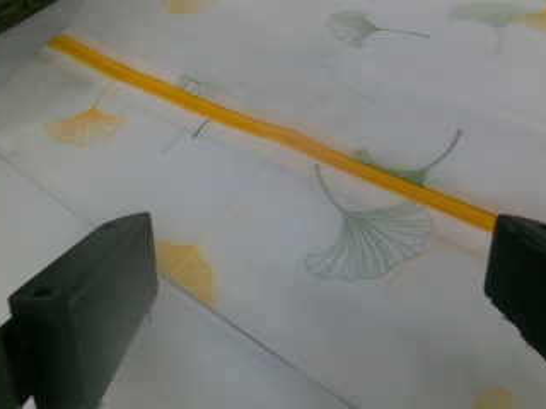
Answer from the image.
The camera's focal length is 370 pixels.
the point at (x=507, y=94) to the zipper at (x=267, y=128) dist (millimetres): 126
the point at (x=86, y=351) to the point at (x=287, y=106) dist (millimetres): 169
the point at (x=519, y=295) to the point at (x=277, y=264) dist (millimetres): 90
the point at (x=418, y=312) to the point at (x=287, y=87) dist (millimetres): 145
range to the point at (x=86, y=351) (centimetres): 6
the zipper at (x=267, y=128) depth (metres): 0.20
